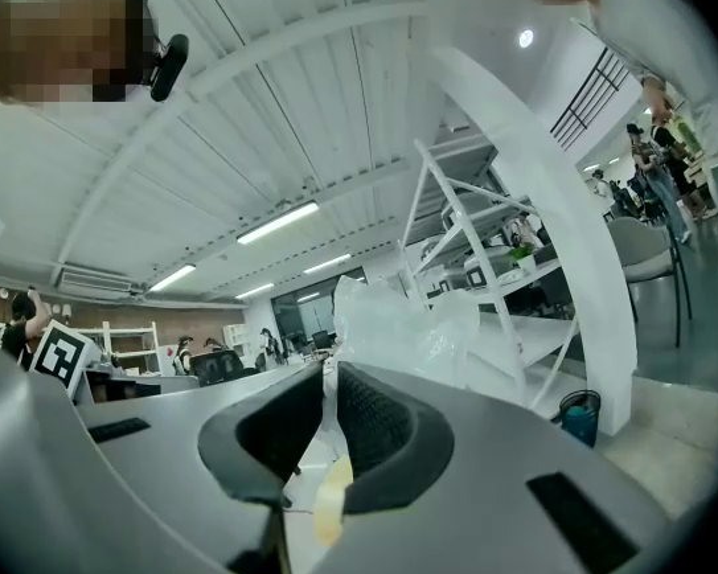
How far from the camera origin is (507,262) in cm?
127.6

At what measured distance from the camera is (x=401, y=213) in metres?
4.151

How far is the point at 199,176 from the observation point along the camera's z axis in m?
1.504

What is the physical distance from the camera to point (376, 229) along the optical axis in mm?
4409

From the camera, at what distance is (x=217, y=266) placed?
3495 millimetres

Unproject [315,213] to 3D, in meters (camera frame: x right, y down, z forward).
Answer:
(-0.700, -1.195, 3.060)

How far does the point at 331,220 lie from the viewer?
135.80 inches

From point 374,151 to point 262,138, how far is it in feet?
4.437

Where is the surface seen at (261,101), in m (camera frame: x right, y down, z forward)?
(-0.753, -1.489, 1.095)

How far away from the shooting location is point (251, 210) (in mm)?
2403

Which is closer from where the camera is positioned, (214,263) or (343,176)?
(343,176)

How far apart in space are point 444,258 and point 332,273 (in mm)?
3645

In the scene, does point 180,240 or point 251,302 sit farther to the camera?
point 251,302

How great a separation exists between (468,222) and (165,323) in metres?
5.710

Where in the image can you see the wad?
[402, 323]

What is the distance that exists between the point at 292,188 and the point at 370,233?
2.511 metres

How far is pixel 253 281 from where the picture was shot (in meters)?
4.661

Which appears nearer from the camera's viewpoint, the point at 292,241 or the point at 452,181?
the point at 452,181
